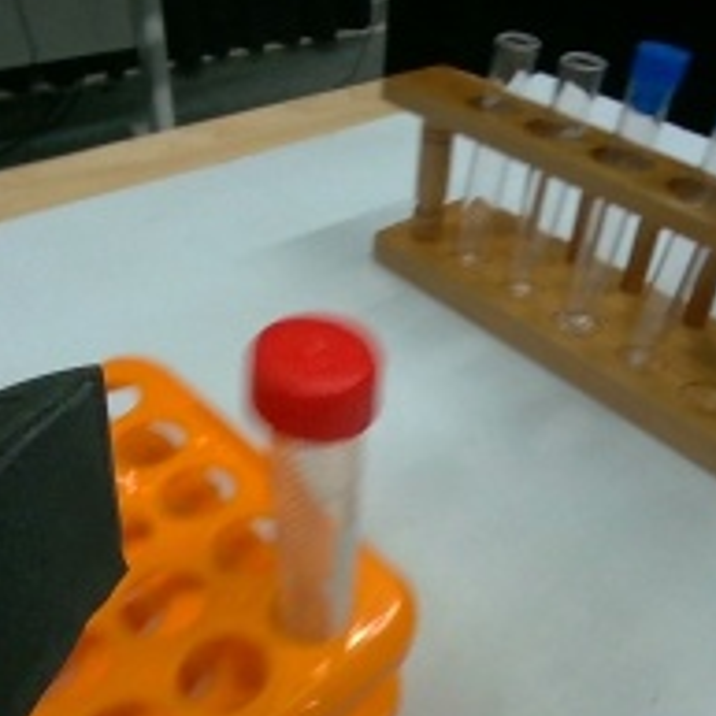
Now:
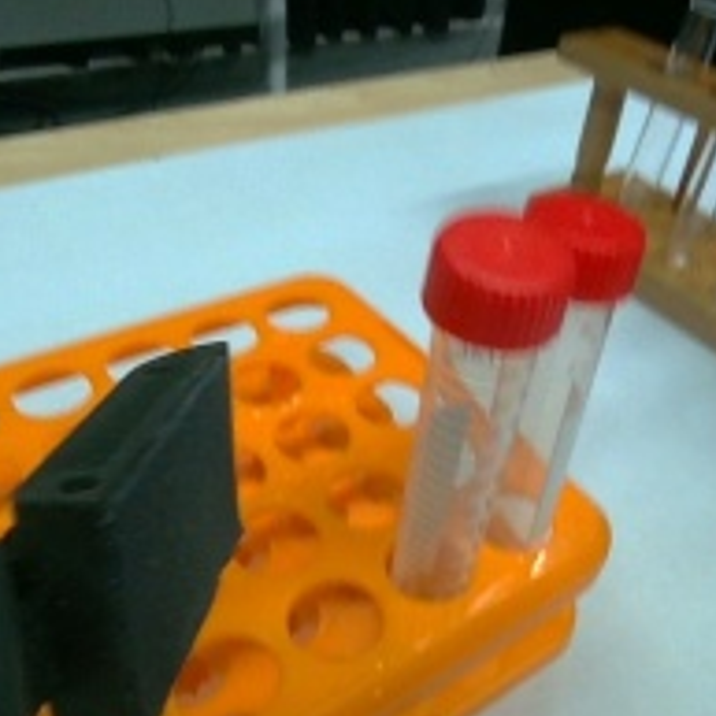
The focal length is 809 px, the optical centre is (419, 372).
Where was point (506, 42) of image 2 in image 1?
[390, 50]
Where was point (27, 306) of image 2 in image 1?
out of view
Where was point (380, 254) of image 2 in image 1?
[226, 312]
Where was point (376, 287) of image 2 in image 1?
[221, 345]
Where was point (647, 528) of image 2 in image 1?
[489, 575]
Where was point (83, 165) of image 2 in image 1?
out of view
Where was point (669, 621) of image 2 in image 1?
[509, 671]
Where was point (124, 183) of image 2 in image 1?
out of view
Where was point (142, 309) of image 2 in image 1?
out of view
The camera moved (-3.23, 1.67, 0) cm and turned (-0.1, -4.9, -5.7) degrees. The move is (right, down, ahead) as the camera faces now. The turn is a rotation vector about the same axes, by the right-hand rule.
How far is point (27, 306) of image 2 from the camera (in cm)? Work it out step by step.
Match in image 1: out of view, so can't triangulate
Estimated depth ≈ 29.4 cm
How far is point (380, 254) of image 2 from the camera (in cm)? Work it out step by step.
Match in image 1: (226, 312)
Lens distortion: small
Corrected for the turn = (226, 312) rotated by (0.1, 4.9, 5.7) degrees = (305, 296)
Parallax in x = 305 - 380 = -75 px
Pixels from centre = 305 - 419 = -114 px
Depth = (focal length * move right - pixels from centre * move ahead) / parallax = (809 * (-3.23) - (-114) * 0) / (-75) = (-2613.07 - 0) / (-75) = -2613.07 / (-75) = 34.8 cm
